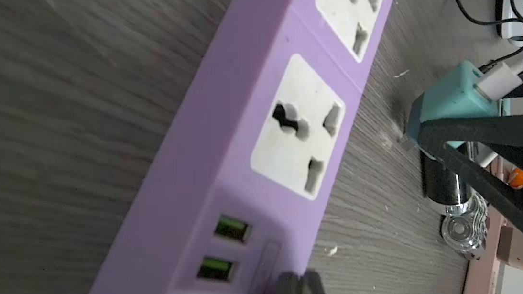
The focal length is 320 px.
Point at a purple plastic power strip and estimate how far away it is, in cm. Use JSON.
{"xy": [202, 183], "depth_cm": 7.8}
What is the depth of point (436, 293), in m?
0.322
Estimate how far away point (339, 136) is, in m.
0.110
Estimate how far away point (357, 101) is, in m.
0.115
